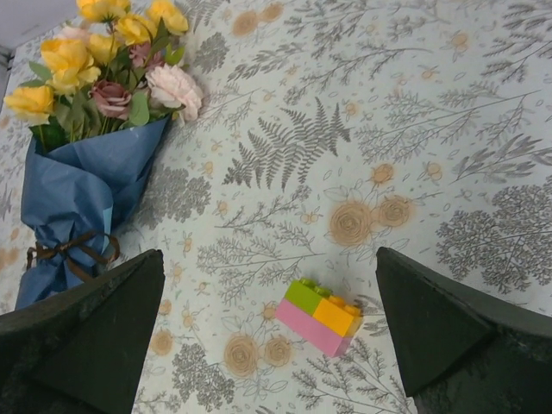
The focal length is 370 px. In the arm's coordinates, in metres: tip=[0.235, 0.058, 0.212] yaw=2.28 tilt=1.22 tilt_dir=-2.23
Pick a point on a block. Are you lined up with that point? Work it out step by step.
Block: pixel (340, 315)
Spot straight below the gripper: (385, 292)
Offset right in the picture ≈ -0.031 m
Offset up in the picture ≈ -0.019 m
Picture right, in the arm's axes = (cos(yaw), sin(yaw)) = (cos(2.28), sin(2.28)) = (-0.651, 0.759)
Picture up, in the arm's axes = (-sin(yaw), cos(yaw)) = (-0.759, -0.651)
Move = offset right × picture right + offset up × picture up = -0.031 × (-0.651, 0.759) + (-0.019) × (-0.759, -0.651) = (0.035, -0.011) m
Target = tip + move = (0.235, 0.058) + (0.035, -0.011) = (0.270, 0.047) m
Distance to move = √(0.035² + (-0.011)²) = 0.037 m
Lined up (within 0.02 m)? 0.037 ≥ 0.02, so no
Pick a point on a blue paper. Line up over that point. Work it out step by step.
Blue paper: pixel (84, 185)
Spot straight below the gripper: (385, 292)
Offset right in the picture ≈ -0.307 m
Offset up in the picture ≈ 0.125 m
Picture right, in the arm's axes = (cos(yaw), sin(yaw)) = (cos(2.28), sin(2.28)) = (-0.651, 0.759)
Picture up, in the arm's axes = (-sin(yaw), cos(yaw)) = (-0.759, -0.651)
Move = offset right × picture right + offset up × picture up = -0.307 × (-0.651, 0.759) + 0.125 × (-0.759, -0.651) = (0.105, -0.314) m
Target = tip + move = (0.235, 0.058) + (0.105, -0.314) = (0.340, -0.256) m
Distance to move = √(0.105² + (-0.314)²) = 0.331 m
Lined up before the move (within 0.02 m)? 0.331 ≥ 0.02, so no
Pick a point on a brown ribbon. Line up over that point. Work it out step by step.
Brown ribbon: pixel (46, 254)
Spot straight below the gripper: (385, 292)
Offset right in the picture ≈ -0.400 m
Offset up in the picture ≈ 0.057 m
Picture right, in the arm's axes = (cos(yaw), sin(yaw)) = (cos(2.28), sin(2.28)) = (-0.651, 0.759)
Picture up, in the arm's axes = (-sin(yaw), cos(yaw)) = (-0.759, -0.651)
Move = offset right × picture right + offset up × picture up = -0.400 × (-0.651, 0.759) + 0.057 × (-0.759, -0.651) = (0.217, -0.341) m
Target = tip + move = (0.235, 0.058) + (0.217, -0.341) = (0.452, -0.283) m
Distance to move = √(0.217² + (-0.341)²) = 0.404 m
Lined up before the move (within 0.02 m)? 0.404 ≥ 0.02, so no
